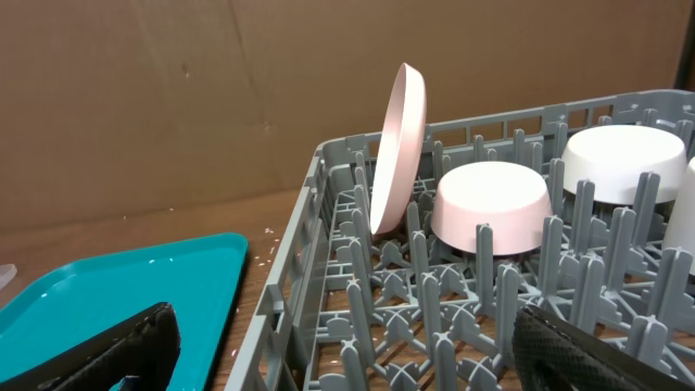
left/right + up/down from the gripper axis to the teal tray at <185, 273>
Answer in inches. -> It's 8.2 inches left and 8.3 inches down.
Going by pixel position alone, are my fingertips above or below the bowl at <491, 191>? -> The fingertips appear below the bowl at <491, 191> in the image.
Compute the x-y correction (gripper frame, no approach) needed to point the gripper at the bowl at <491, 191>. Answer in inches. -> Move 5.2 inches right and 2.4 inches down.
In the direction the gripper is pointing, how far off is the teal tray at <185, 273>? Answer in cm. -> The teal tray at <185, 273>: 29.7 centimetres.
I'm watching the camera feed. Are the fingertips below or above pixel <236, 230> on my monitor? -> The fingertips appear below pixel <236, 230> in the shot.
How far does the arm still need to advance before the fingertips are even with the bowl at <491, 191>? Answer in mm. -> Around 222 millimetres to go.
